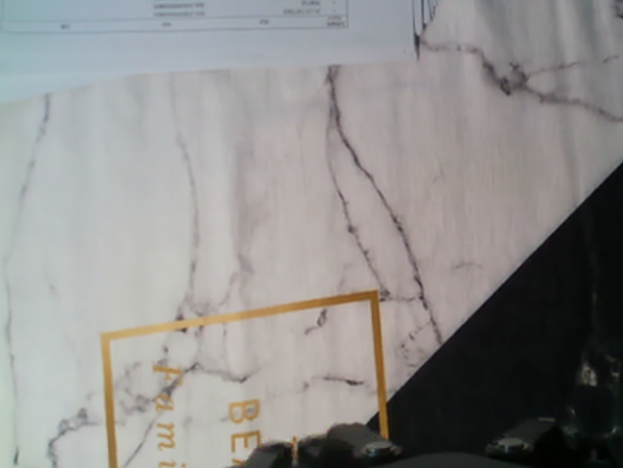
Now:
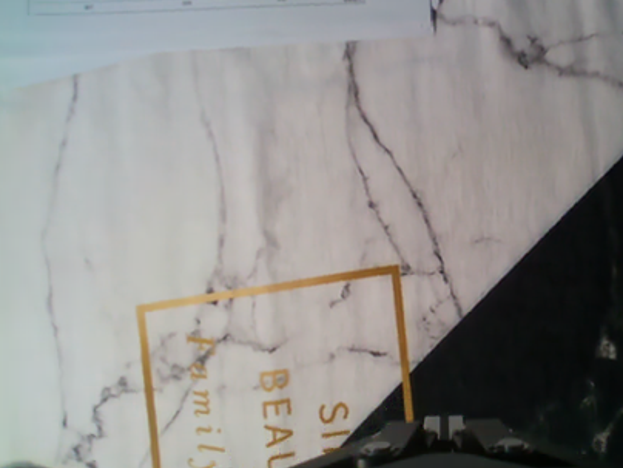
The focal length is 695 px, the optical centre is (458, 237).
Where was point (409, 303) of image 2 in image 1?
[387, 330]
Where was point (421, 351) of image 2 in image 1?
[399, 379]
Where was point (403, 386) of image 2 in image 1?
[379, 416]
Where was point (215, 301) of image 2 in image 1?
[184, 329]
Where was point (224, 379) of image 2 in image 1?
[191, 410]
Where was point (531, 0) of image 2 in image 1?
[512, 29]
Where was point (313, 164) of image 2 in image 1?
[292, 187]
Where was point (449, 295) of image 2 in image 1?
[429, 322]
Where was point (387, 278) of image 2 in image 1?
[366, 304]
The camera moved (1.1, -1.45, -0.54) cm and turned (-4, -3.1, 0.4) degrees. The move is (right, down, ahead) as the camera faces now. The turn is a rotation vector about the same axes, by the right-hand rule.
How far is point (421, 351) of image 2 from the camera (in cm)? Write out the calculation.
In image 1: (399, 379)
Lens distortion: small
Corrected for the turn = (399, 379) rotated by (4, 3.1, -0.4) degrees = (438, 329)
Parallax in y = 329 - 351 = -22 px
Pixels from centre = 329 - 237 = 92 px
Depth = (focal length * move down - pixels from centre * move ahead) / parallax = (695 * (-1.45) - 92 * (-0.54)) / (-22) = (-1007.75 - (-49.68)) / (-22) = -958.07 / (-22) = 43.5 cm
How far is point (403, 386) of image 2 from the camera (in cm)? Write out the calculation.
In image 1: (379, 416)
Lens distortion: small
Corrected for the turn = (379, 416) rotated by (4, 3.1, -0.4) degrees = (419, 365)
Parallax in y = 365 - 386 = -21 px
Pixels from centre = 365 - 237 = 128 px
Depth = (focal length * move down - pixels from centre * move ahead) / parallax = (695 * (-1.45) - 128 * (-0.54)) / (-21) = (-1007.75 - (-69.12)) / (-21) = -938.63 / (-21) = 44.7 cm
